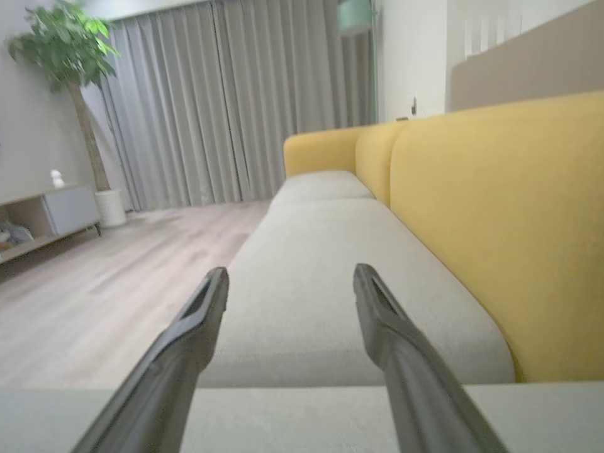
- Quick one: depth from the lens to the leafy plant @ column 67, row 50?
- About 2.51 metres
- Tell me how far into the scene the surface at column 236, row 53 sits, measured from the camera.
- About 3.28 metres
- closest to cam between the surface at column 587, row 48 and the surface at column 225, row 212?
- The surface at column 587, row 48
